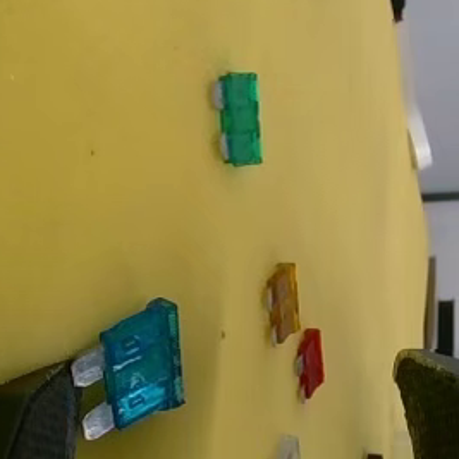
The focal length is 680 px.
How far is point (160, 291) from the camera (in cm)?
12.0
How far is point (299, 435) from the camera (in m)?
0.21
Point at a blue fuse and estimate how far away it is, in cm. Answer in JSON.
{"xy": [141, 361], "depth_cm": 9.9}
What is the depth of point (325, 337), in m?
0.24
